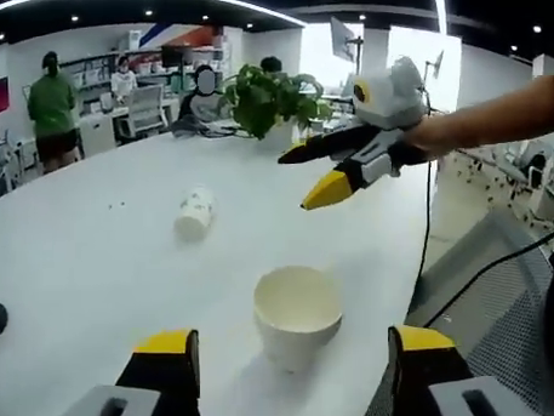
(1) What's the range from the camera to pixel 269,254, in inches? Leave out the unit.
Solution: 15.8
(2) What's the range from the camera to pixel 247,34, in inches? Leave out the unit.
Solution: 237.3
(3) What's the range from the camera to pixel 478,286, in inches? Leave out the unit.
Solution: 8.7
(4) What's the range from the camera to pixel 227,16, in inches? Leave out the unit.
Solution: 195.8
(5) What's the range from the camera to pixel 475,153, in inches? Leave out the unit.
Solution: 129.0
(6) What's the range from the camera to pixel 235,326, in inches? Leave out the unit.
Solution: 11.0
